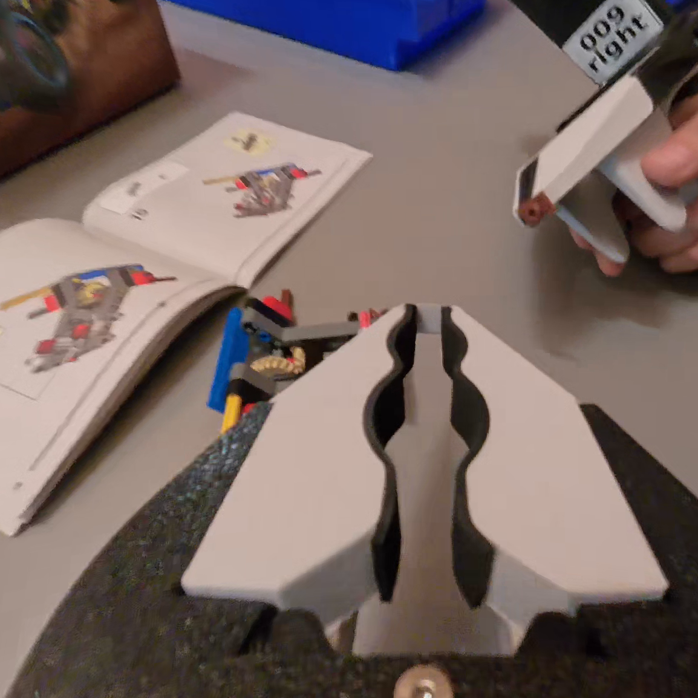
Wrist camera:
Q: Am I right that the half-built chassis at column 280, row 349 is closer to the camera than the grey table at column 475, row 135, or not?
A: Yes.
